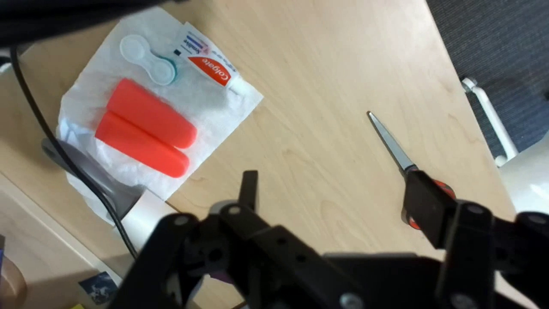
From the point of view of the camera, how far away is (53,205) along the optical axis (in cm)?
43.5

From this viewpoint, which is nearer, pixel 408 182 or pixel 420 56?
pixel 408 182

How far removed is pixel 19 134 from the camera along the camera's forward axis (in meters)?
0.40

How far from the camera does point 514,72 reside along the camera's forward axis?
114.0 centimetres

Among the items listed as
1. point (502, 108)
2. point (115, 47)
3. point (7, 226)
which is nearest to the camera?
point (115, 47)

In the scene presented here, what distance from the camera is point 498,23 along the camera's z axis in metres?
1.07

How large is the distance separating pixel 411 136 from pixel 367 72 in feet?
0.35

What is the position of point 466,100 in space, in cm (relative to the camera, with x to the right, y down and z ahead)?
(23.9, -6.9, 39.7)

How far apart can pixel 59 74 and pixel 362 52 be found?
14.07 inches

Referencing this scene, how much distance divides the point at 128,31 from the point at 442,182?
440 mm

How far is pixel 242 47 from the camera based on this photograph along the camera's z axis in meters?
0.37

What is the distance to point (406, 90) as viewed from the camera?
1.279 ft

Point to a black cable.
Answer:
(68,159)

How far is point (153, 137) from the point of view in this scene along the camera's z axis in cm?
38.6

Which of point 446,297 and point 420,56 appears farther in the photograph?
point 420,56

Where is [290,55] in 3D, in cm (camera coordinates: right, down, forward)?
(1.7, -11.8, 37.1)

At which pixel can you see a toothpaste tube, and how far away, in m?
(207, 56), 0.353 m

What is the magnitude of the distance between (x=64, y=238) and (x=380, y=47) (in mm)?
495

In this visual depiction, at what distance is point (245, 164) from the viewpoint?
42.4cm
